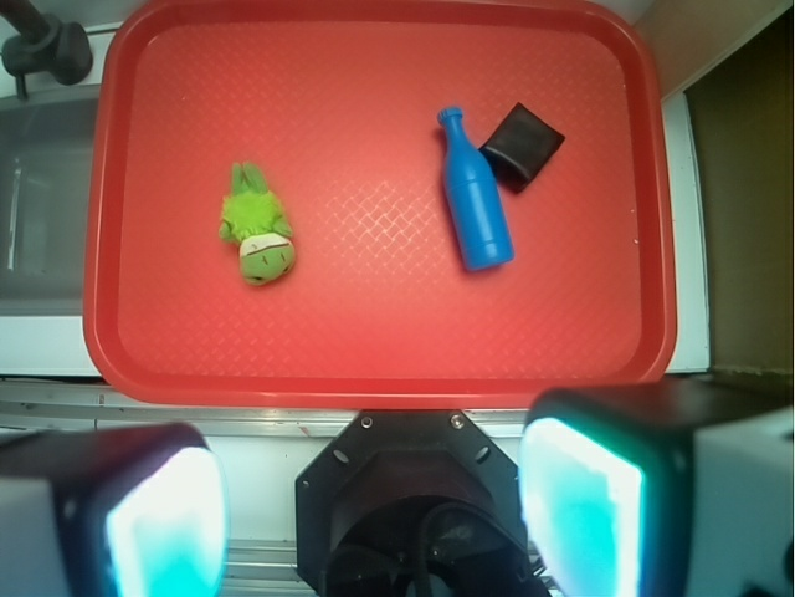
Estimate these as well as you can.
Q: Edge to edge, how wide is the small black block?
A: around 3.9 centimeters
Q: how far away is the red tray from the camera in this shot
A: around 28.4 centimeters
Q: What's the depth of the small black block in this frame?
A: around 26.2 centimeters
